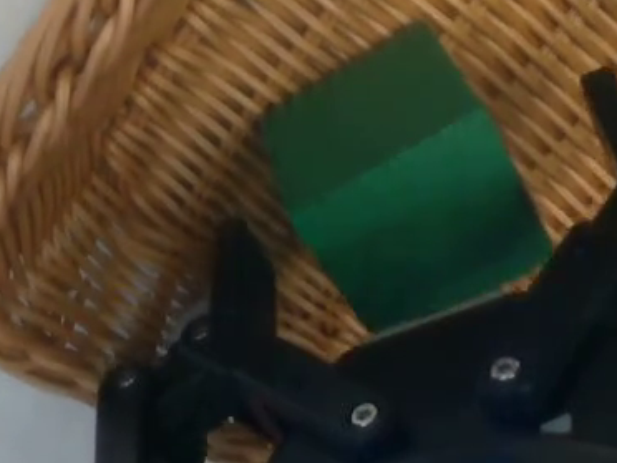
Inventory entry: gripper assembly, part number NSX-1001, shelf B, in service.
Please estimate how far the surface at [196, 70] lies from the woven basket at [42, 151]. Use a full sentence. Between the surface at [196, 70] and the woven basket at [42, 151], the distance is 6.0cm.
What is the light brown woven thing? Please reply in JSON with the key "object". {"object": "wicker basket"}
Of the two, the surface at [229, 34] and the surface at [340, 216], which is closest to the camera? Use a full sentence. In the comparison between the surface at [229, 34] and the surface at [340, 216], the closer to the camera is the surface at [340, 216].
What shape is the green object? Like a block or cube
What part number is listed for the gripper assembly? NSX-1001
When you look at this picture and think about how far things are from the camera, which would you say is nearer, the green block at [382, 151] or the surface at [233, 448]? Use a full sentence. For the green block at [382, 151] versus the surface at [233, 448], closer to the camera is the green block at [382, 151].
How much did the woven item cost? I can't tell its price from a photo.
